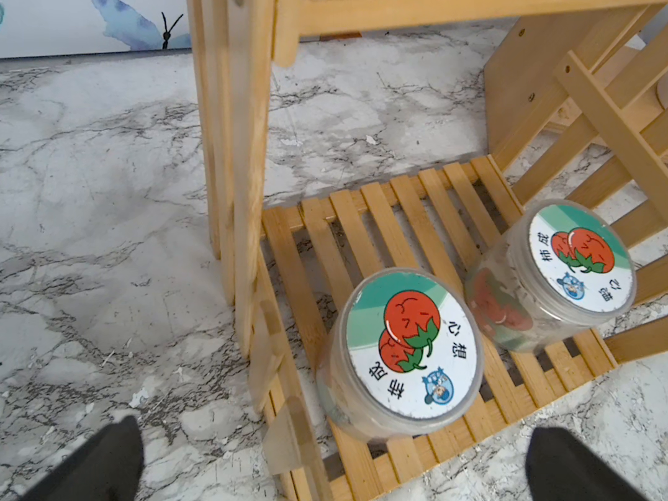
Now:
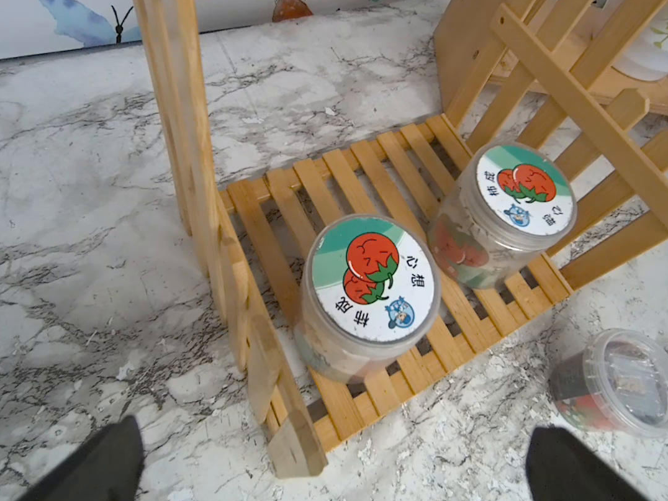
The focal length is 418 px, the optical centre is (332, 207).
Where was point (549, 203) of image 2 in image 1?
[606, 275]
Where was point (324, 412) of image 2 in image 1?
[341, 470]
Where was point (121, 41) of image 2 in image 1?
[167, 48]
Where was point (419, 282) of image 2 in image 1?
[460, 352]
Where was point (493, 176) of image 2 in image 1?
[547, 238]
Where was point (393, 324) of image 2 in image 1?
[429, 399]
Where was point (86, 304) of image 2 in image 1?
[106, 321]
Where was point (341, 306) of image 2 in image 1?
[374, 372]
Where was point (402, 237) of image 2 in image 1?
[445, 299]
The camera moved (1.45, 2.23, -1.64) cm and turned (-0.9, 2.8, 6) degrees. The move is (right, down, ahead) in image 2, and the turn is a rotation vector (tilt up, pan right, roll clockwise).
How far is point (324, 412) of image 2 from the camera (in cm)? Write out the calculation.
Same point in image 1: (341, 470)
Lens distortion: small, but non-square pixels can throw off triangulation
Estimated depth ~ 29.6 cm
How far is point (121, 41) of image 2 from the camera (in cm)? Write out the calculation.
Same point in image 1: (167, 48)
Lens distortion: small, but non-square pixels can throw off triangulation
Estimated depth ~ 46.1 cm
